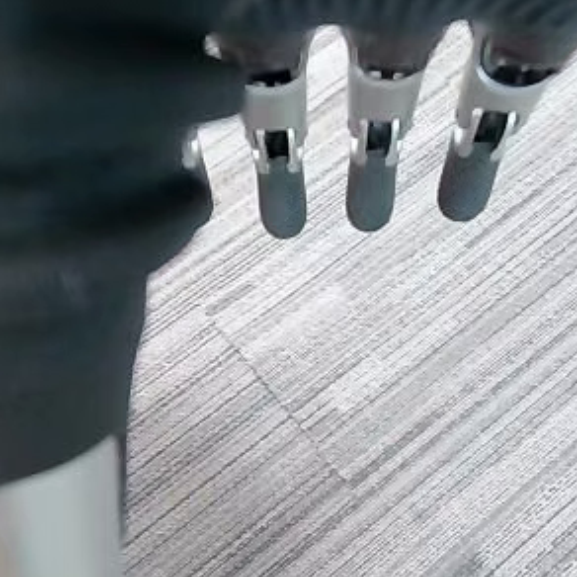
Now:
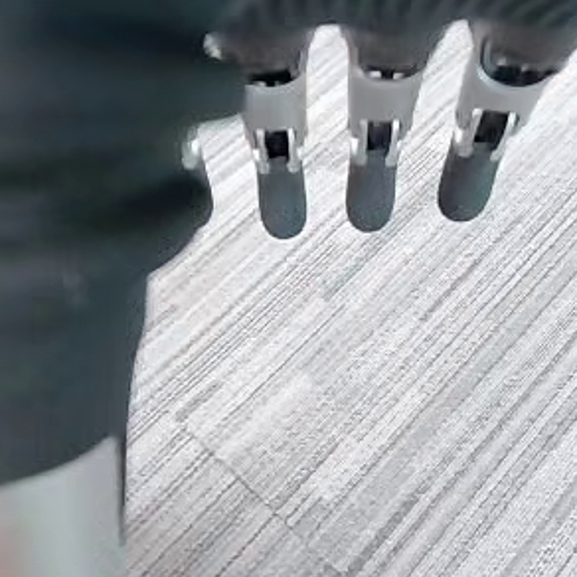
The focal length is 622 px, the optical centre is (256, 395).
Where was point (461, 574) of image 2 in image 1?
[462, 499]
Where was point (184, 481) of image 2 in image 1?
[207, 373]
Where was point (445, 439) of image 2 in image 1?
[470, 369]
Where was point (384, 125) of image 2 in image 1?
on the gripper
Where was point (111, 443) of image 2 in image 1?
on the gripper
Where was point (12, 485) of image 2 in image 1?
on the gripper
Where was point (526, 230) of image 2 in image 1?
out of view
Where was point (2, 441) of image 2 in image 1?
on the gripper
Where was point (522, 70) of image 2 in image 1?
on the gripper
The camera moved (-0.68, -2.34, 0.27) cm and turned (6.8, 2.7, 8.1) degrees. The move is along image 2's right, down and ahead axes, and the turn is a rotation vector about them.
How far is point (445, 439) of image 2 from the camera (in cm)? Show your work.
Match in image 1: (470, 369)
Lens distortion: small
Without the rotation = (470, 369) rotated by (-6.8, -2.7, -8.1) degrees = (437, 415)
Shift in y = 415 − 439 = -24 px
Pixels from centre = 415 − 395 = 20 px
Depth = (focal length × move down − pixels from centre × move ahead) ÷ shift = (622 × (-2.34) − 20 × 0.27) ÷ (-24) = (-1455.48 − 5.4) ÷ (-24) = -1460.88 ÷ (-24) = 60.9 cm
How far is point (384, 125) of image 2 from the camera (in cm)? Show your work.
Match in image 1: it moves with the camera, so can't triangulate
Depth by eye ≈ 16.1 cm
